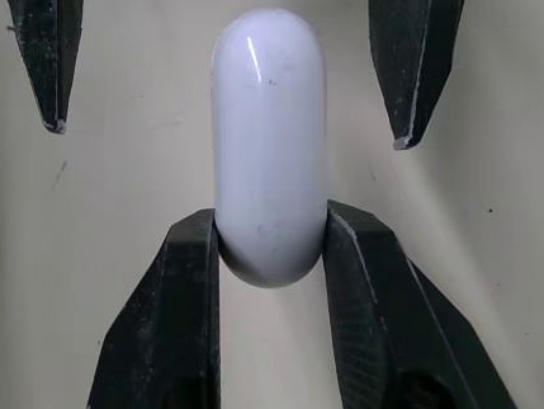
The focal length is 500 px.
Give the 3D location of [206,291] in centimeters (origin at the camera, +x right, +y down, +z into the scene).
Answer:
(-0.9, 1.2, 6.9)

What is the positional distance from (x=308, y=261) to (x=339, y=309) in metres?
0.011

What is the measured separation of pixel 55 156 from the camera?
0.195 m

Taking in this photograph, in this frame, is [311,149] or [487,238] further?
[487,238]

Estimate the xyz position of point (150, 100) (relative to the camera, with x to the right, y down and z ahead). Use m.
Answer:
(-0.049, -0.041, 0.191)

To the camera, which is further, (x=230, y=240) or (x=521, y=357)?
(x=521, y=357)

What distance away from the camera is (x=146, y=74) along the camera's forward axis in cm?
19.5

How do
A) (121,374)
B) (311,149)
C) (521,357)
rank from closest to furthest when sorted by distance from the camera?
1. (121,374)
2. (311,149)
3. (521,357)

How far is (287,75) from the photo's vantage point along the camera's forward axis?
0.082 metres

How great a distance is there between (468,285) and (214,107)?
0.110 meters

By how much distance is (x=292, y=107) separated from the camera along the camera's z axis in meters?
0.082

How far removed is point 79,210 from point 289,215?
131 millimetres

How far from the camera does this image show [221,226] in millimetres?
86

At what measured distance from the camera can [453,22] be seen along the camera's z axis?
97 mm

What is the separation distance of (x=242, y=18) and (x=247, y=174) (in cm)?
2.8

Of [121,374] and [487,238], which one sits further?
[487,238]

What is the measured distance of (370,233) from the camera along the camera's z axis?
79 millimetres

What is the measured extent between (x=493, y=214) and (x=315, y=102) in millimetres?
102

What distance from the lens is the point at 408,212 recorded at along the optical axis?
16.7 centimetres

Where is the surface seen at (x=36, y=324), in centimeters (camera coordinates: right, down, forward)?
(-9.2, 4.7, 18.5)

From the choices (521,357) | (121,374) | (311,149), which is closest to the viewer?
(121,374)

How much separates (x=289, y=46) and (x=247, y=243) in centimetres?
3.4

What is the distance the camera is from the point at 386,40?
0.365ft
